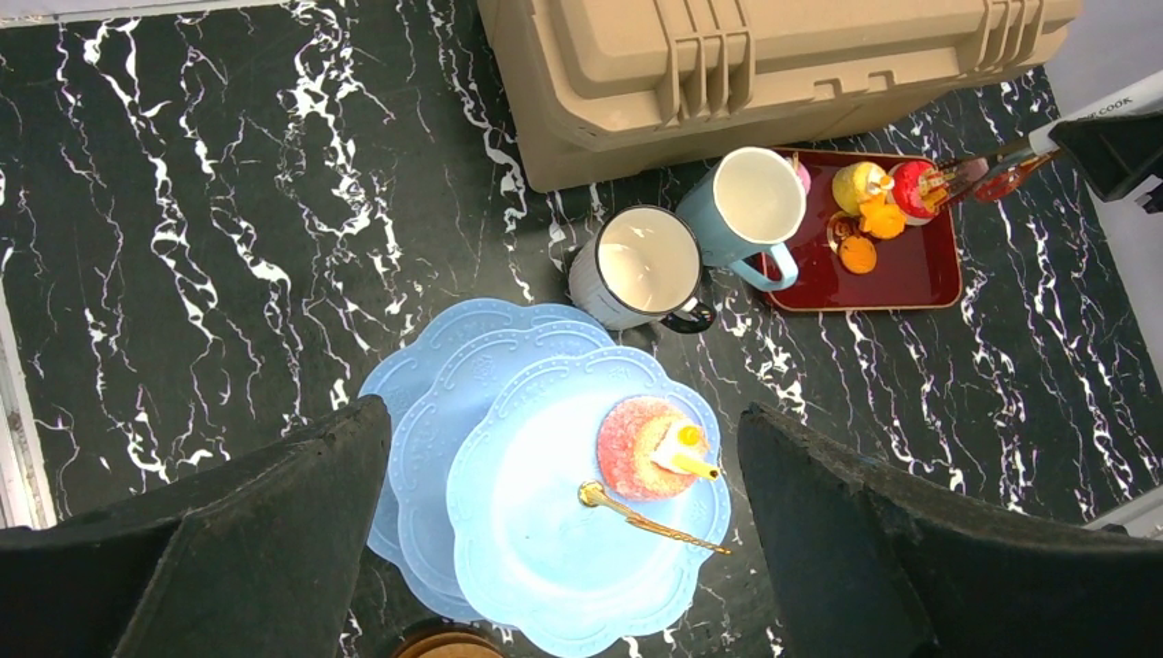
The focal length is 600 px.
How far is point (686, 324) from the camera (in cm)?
51.0
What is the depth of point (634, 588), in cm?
30.6
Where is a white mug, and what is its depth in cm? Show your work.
Pixel: (635, 267)
Endpoints: (642, 206), (642, 324)
Span in pixels = 324 - 206 = 118 px
Actual span: about 9.3 cm
Distance = focal length * actual span / span in pixels = 600 * 9.3 / 118 = 47.3 cm
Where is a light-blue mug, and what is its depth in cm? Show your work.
Pixel: (741, 211)
Endpoints: (707, 174), (796, 263)
Span in pixels = sqrt((796 - 707)^2 + (263 - 174)^2) = 126 px
Actual span: about 10.5 cm
Distance = focal length * actual span / span in pixels = 600 * 10.5 / 126 = 50.0 cm
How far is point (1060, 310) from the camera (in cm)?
68.7
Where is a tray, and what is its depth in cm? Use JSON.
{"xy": [914, 280], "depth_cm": 63.6}
